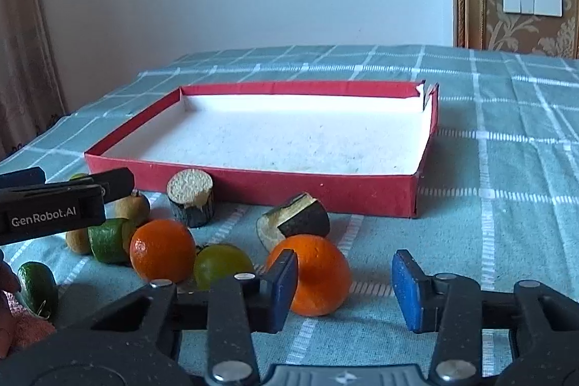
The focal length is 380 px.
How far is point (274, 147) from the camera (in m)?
0.364
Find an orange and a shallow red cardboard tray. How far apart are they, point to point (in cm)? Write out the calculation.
Orange: at (321, 277), depth ≈ 17.5 cm
Shallow red cardboard tray: at (257, 187), depth ≈ 27.1 cm
Difference across the image ≈ 6.3 cm
Depth difference = 27.1 − 17.5 = 9.6 cm
Total distance = √(difference across the image² + depth difference²) = √(6.3² + 9.6²) = 11.5 cm
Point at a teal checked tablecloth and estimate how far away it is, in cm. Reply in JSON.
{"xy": [578, 159], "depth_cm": 31.1}
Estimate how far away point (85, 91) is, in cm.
101.3
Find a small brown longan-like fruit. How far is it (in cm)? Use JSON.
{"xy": [133, 206], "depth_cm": 26.1}
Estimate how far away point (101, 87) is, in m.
1.012
